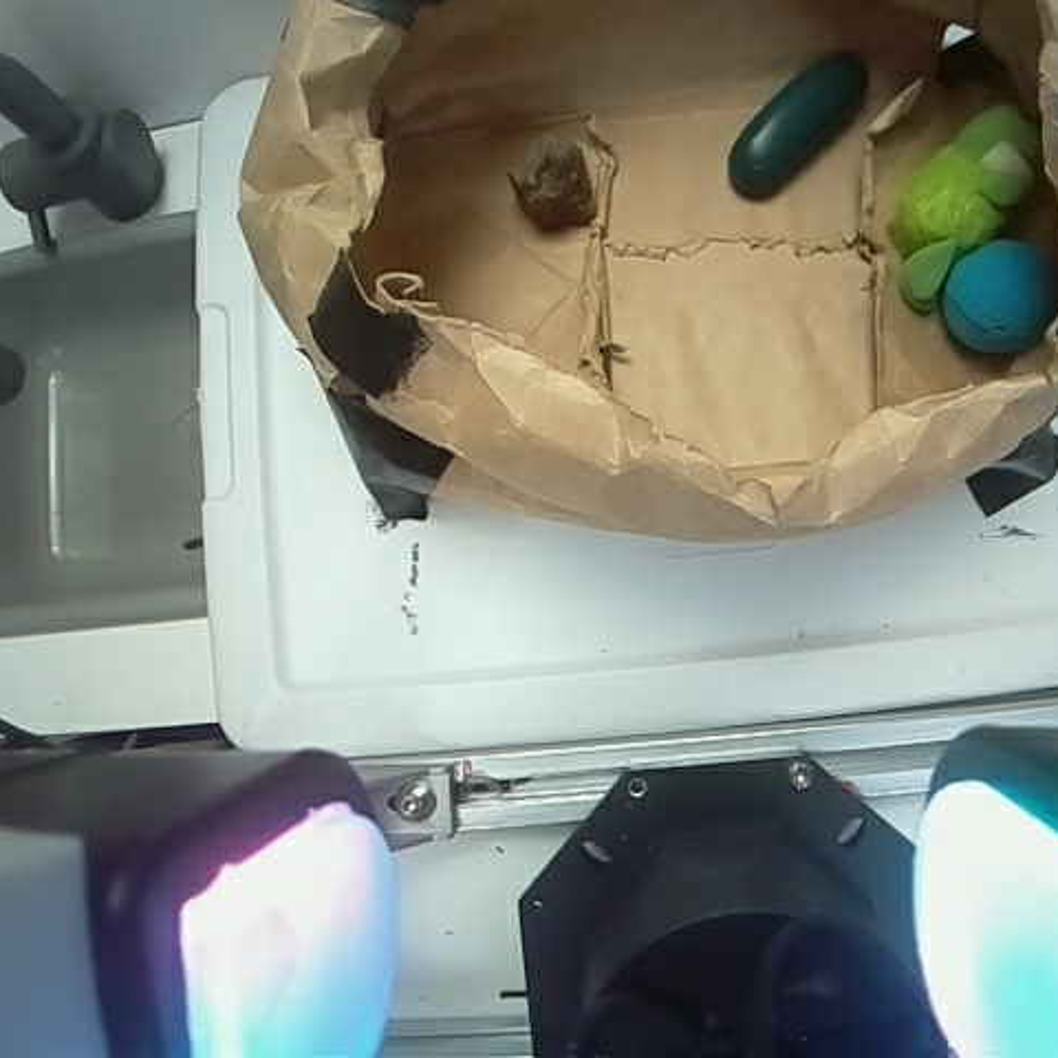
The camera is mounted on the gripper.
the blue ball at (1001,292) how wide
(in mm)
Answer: about 39 mm
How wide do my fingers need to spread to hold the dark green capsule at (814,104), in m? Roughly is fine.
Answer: about 0.03 m
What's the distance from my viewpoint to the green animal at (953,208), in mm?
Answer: about 255 mm
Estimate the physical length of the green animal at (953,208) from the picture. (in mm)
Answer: about 65 mm
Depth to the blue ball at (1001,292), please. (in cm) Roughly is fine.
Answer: about 25 cm
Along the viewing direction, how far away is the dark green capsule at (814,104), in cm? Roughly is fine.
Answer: about 28 cm
